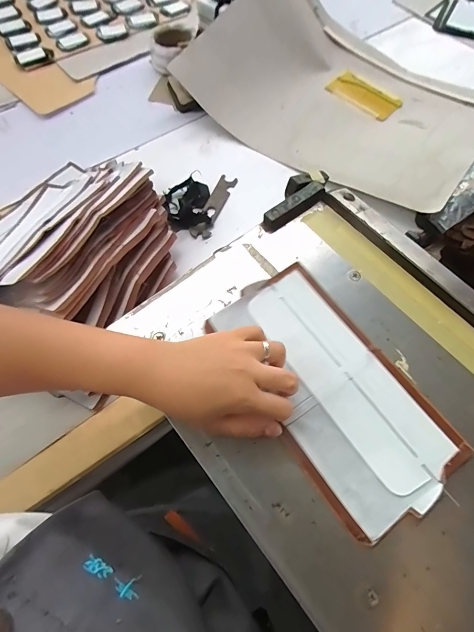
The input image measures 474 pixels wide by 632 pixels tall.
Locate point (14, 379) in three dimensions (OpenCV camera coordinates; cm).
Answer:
(-18.3, 5.2, 28.0)

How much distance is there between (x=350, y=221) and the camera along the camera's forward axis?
381 millimetres

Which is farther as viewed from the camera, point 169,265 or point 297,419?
point 169,265

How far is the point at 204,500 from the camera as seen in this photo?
0.433 m

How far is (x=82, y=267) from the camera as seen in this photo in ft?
1.365

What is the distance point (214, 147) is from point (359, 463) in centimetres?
57.9

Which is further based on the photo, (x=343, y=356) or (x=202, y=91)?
(x=202, y=91)

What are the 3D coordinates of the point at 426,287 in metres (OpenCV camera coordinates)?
(0.196, -0.030, 0.351)

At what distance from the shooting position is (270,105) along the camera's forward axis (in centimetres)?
66.8

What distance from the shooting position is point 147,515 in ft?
1.328

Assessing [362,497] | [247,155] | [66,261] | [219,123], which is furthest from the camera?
[219,123]

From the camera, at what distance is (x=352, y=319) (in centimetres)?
34.1

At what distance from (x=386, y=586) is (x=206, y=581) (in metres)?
0.176

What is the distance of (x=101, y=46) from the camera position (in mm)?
774

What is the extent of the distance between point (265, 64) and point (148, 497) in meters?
0.793

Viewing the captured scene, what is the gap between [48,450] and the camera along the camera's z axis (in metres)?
0.409

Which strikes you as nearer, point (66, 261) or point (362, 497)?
point (362, 497)

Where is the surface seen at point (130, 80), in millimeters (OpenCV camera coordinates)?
(-230, -507, 733)

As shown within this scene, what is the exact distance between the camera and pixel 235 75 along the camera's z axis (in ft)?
2.175

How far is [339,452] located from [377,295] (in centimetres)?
16.2

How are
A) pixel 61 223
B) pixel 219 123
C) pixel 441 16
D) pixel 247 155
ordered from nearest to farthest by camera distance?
pixel 61 223
pixel 247 155
pixel 219 123
pixel 441 16

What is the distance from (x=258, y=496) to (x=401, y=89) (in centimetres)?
75.8

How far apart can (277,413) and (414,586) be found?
0.530ft
